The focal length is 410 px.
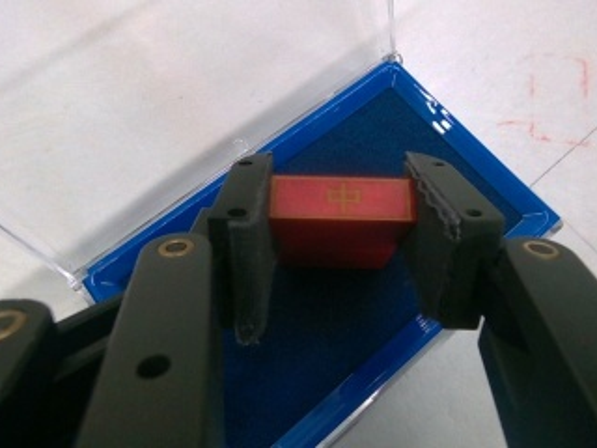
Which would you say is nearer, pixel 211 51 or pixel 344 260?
pixel 344 260

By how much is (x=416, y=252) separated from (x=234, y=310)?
0.150ft

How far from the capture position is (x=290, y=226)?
0.329ft

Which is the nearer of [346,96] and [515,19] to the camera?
[346,96]

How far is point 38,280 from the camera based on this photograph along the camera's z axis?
14.2 centimetres

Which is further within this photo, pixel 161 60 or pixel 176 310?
pixel 161 60

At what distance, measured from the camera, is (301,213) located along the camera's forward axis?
9.7 cm

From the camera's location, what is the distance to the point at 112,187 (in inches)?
6.05

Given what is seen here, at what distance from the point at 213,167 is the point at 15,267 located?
7.8 cm

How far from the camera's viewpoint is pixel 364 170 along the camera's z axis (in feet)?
0.46

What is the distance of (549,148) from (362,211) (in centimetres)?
10.6

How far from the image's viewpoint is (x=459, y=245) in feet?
0.26

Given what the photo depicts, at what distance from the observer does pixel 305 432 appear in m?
0.11

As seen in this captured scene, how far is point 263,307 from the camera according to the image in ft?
0.30

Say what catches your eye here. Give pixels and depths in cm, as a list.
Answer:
- red block [338, 219]: 9.7 cm

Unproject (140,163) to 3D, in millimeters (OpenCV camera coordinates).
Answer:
(-61, -23, 157)

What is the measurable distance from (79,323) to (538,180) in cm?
15.8

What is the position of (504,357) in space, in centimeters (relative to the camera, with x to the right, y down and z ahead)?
(3.8, 2.5, 7.4)
